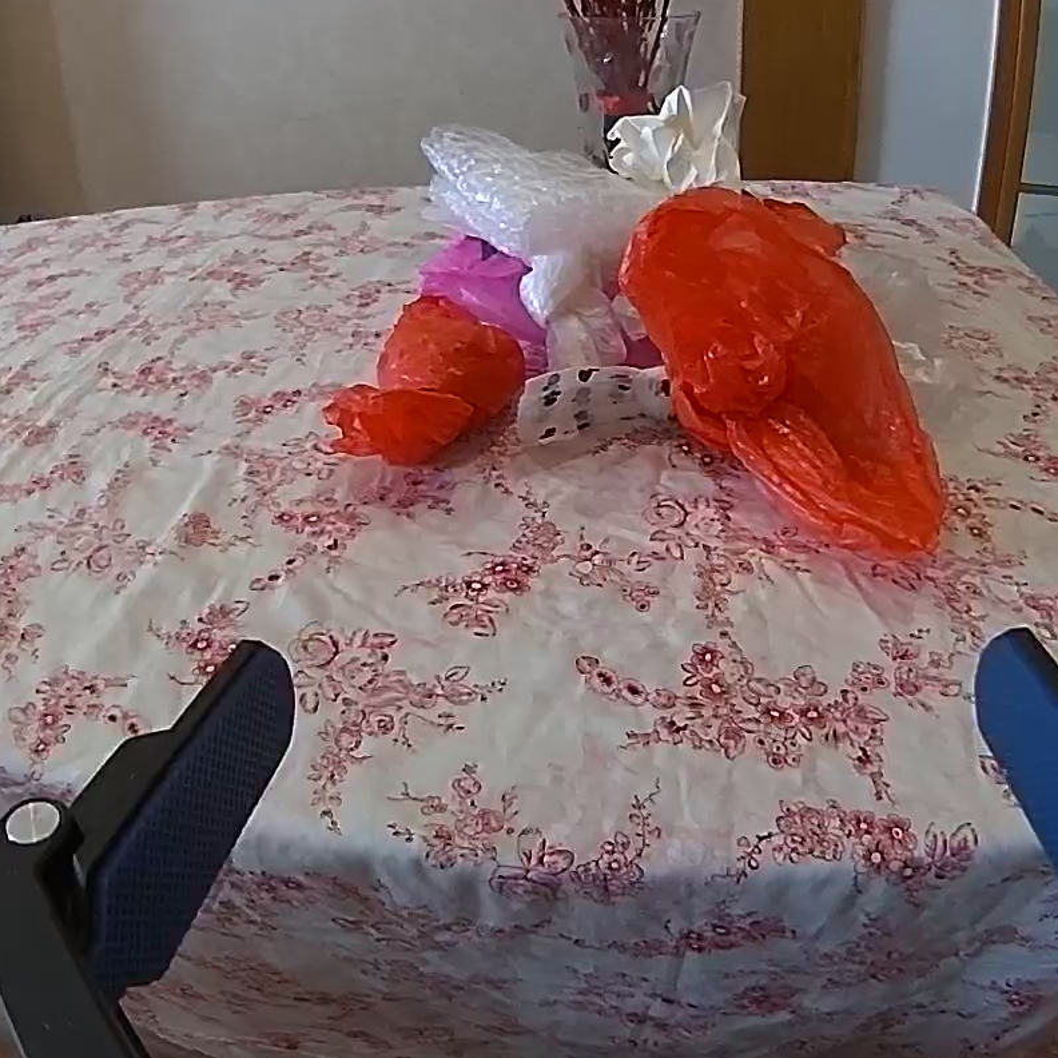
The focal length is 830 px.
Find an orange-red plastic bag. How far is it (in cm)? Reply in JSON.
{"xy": [450, 374], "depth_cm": 32.8}
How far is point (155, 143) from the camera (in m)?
1.055
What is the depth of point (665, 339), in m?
0.305
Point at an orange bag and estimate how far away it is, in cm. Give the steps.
Position in the image: (784, 374)
Opposite edges: (701, 189), (860, 551)
Apparent span = sqrt((860 - 701)^2 + (551 - 189)^2) = 395 px
Physical span ≈ 14.7 cm
Depth = focal length * physical span / apparent span = 830 * 14.7 / 395 = 30.9 cm
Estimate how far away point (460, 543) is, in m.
0.298
